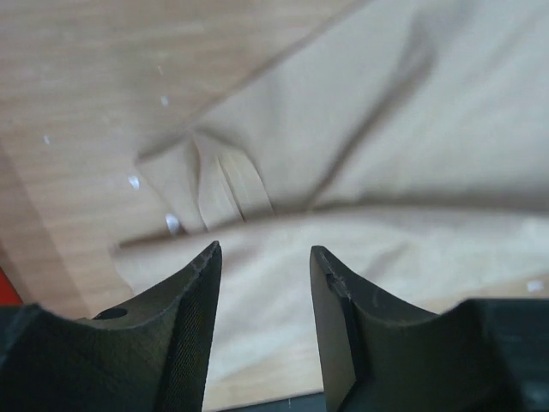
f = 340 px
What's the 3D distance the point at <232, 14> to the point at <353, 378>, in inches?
~7.9 inches.
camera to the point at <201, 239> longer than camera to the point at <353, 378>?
Yes.
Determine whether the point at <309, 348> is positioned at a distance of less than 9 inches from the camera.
No.
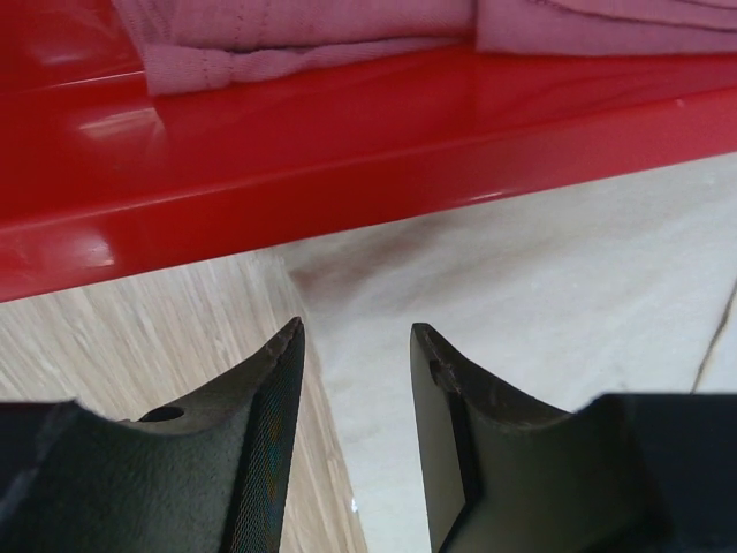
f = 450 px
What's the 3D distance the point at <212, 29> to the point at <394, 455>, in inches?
~8.4 inches.
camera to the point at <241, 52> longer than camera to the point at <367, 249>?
No.
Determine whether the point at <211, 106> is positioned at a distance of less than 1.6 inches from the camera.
No.
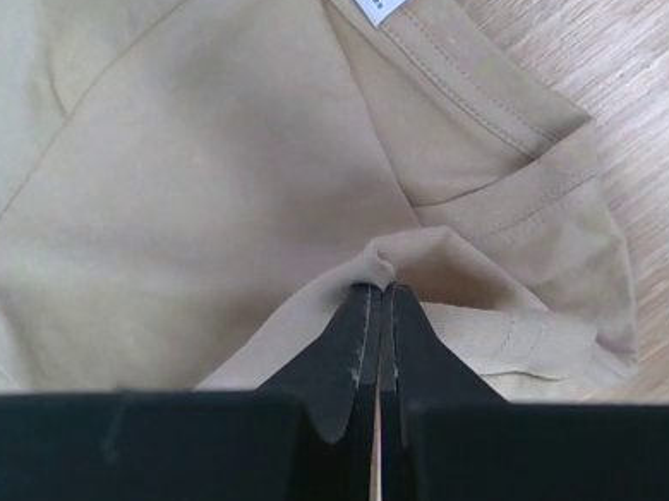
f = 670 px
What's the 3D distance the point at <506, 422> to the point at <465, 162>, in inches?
~8.5 inches.
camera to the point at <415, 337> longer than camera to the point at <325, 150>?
No.
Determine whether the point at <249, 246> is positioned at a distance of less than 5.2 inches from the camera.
No.
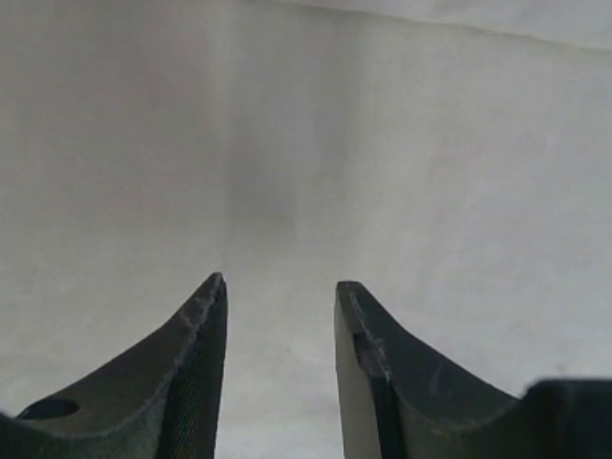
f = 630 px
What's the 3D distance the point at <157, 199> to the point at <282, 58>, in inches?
~1.9 inches.
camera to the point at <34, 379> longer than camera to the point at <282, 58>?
Yes.
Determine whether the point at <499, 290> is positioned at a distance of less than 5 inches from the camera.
No.
